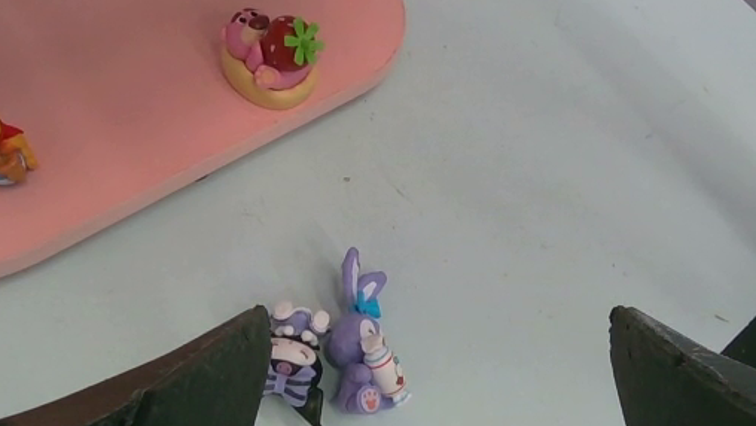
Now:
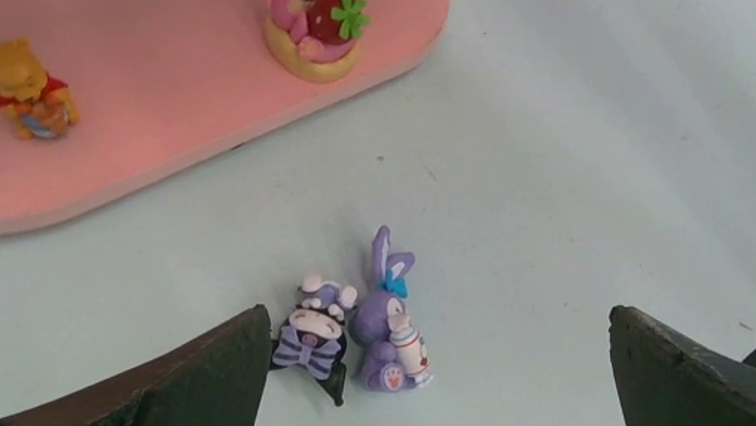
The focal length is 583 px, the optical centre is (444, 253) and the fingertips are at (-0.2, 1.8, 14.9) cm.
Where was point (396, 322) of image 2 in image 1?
[370, 343]
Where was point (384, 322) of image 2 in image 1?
[357, 344]
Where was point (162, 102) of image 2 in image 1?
[122, 140]
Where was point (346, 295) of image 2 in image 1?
[318, 320]
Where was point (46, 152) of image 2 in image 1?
[5, 200]
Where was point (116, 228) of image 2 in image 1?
[83, 270]
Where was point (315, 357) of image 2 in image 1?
[290, 385]
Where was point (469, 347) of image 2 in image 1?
[446, 362]
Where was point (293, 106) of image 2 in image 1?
[255, 134]
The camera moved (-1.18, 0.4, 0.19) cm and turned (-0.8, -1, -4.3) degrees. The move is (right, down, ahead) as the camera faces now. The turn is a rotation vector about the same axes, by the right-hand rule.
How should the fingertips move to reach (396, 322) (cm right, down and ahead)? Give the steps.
Match in image 1: (370, 343)
Lens distortion: small
Corrected for the turn = (370, 343) rotated by (0.8, 1, 4.3) degrees = (374, 329)
Shift in x = 374 − 396 = -22 px
Pixels from centre = 374 − 444 = -70 px
Depth = (focal length × move right − pixels from centre × move ahead) / shift = (583 × (-1.18) − (-70) × 0.19) / (-22) = (-687.94 − (-13.3)) / (-22) = -674.64 / (-22) = 30.7 cm
Right of the camera = (x − centre x) × depth / focal length = (396 − 444) × 30.7 / 583 = -2.5 cm
Down from the camera = (y − centre y) × depth / focal length = (322 − 253) × 30.7 / 583 = 3.6 cm
From the fingertips = (right, down, depth) − fingertips = (-2.5, 3.6, 30.7) − (-0.2, 1.8, 14.9) = (-2.3, 1.8, 15.8) cm
Is that point where the fingertips would close? no
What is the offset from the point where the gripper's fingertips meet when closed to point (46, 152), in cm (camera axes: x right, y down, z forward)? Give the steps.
Match in image 1: (5, 200)
Lens distortion: small
Corrected for the turn = (5, 200) rotated by (0.8, 1, 4.3) degrees = (25, 160)
Shift in x = 25 − 46 = -21 px
Pixels from centre = 25 − 444 = -419 px
Depth = (focal length × move right − pixels from centre × move ahead) / shift = (583 × (-1.18) − (-419) × 0.19) / (-21) = (-687.94 − (-79.61)) / (-21) = -608.33 / (-21) = 29.0 cm
Right of the camera ≈ -20.0 cm
Down from the camera ≈ -5.1 cm
From the fingertips = (right, down, depth) − fingertips = (-20.0, -5.1, 29.0) − (-0.2, 1.8, 14.9) = (-19.8, -6.9, 14.1) cm
Is that point where the fingertips would close? no
